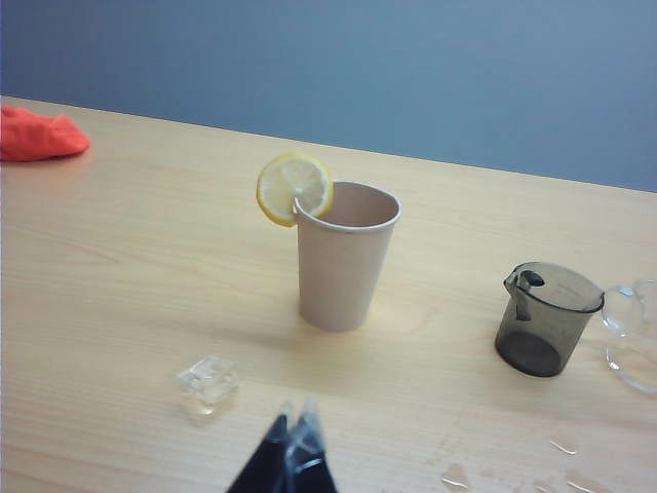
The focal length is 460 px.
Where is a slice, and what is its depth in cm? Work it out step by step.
Pixel: (295, 188)
Edges: (256, 201), (330, 174)
Span in the image = sqrt((330 - 256)^2 + (201 - 174)^2) = 79 px
Real span: about 5.3 cm
Depth = focal length * real span / span in the image = 460 * 5.3 / 79 = 30.9 cm
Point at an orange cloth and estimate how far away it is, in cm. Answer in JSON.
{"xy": [40, 135], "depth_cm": 51.8}
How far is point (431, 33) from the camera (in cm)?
62.0
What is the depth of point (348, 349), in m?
0.327
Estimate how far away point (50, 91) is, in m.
0.723
